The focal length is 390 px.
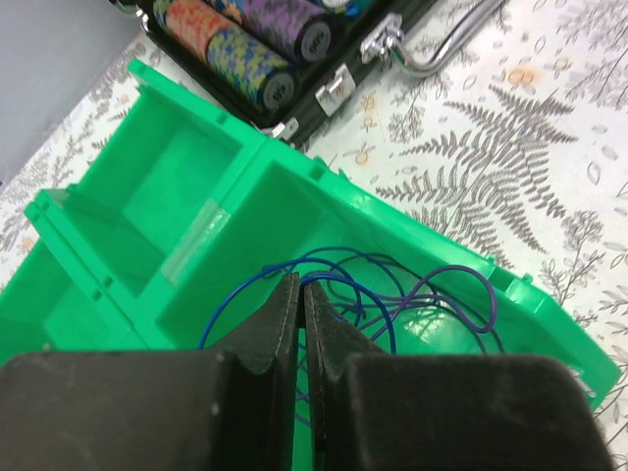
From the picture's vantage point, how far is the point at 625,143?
0.203 metres

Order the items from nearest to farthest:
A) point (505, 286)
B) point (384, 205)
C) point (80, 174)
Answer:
point (505, 286), point (384, 205), point (80, 174)

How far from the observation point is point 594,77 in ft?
0.717

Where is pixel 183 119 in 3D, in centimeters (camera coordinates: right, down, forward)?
(-10.5, -10.2, 32.7)

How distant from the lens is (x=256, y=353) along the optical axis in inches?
2.95

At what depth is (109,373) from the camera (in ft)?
0.107

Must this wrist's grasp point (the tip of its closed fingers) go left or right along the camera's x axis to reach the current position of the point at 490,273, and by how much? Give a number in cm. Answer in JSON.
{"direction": "right", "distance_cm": 6.8}

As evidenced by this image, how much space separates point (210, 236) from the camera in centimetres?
19.2

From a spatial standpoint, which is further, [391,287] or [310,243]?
[310,243]

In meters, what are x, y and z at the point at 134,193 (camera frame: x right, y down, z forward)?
(-0.150, -0.040, 0.335)

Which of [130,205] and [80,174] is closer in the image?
[130,205]

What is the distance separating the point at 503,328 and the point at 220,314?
150mm

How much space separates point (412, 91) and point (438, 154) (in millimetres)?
52

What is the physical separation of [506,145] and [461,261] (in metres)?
0.121

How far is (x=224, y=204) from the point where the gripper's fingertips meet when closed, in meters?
0.070

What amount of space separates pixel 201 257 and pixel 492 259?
0.154 m

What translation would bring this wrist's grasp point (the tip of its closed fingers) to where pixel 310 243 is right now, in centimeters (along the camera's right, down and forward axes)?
(0.4, -1.5, 10.3)

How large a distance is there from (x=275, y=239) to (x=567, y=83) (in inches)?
7.67

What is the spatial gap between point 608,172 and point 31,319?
1.410ft

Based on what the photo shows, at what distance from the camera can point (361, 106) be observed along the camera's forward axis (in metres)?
0.274

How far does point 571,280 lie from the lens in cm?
19.7

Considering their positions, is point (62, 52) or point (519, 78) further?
point (62, 52)

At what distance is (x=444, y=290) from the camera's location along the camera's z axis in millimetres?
201

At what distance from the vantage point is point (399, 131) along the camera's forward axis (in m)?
0.257

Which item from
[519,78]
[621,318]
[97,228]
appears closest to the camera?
[621,318]

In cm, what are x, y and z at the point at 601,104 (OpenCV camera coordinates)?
(16.6, -7.5, 21.3)

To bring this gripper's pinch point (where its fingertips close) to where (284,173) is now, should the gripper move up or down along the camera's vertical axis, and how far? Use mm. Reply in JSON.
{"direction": "up", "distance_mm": 52}
